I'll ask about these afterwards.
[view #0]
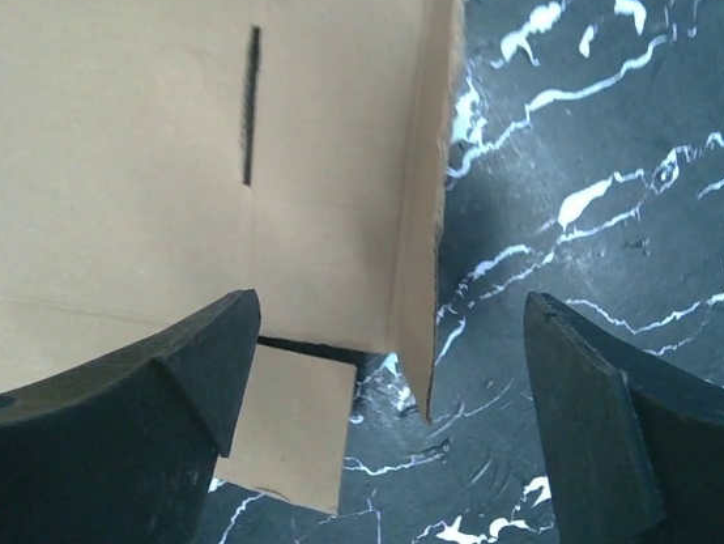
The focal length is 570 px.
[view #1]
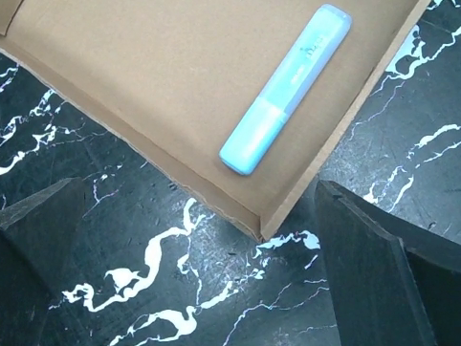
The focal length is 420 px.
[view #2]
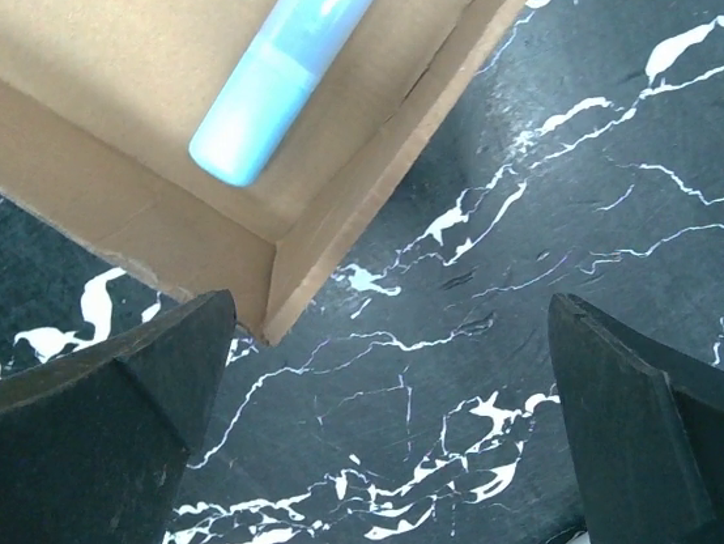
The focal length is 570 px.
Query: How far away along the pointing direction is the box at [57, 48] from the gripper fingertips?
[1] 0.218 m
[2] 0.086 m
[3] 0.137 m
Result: [2]
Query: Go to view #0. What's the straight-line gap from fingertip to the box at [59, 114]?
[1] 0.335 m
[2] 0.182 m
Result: [2]
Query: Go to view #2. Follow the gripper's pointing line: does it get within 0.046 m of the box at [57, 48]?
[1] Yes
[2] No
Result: [2]
